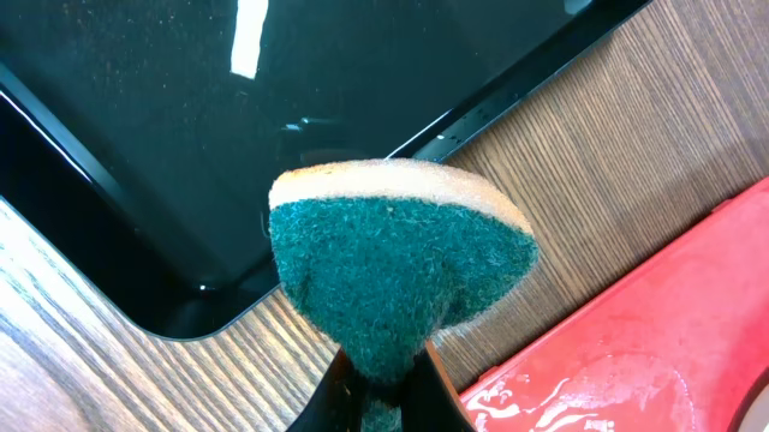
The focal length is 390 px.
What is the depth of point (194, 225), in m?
0.181
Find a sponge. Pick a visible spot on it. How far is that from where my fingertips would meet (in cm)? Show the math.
Where the fingertips would meet: at (380, 354), depth ≈ 9.5 cm
Sponge: at (404, 245), depth ≈ 7.0 cm
Forward = object depth - fingertip depth = 7.0 - 9.5 = -2.5 cm
Right of the fingertips ≈ 0.4 cm
Down from the fingertips ≈ -2.9 cm
Straight-line distance = √(forward² + right² + down²) = √((-2.5)² + 0.4² + (-2.9)²) = 3.8 cm
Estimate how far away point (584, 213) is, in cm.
21.8
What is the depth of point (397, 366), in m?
0.075
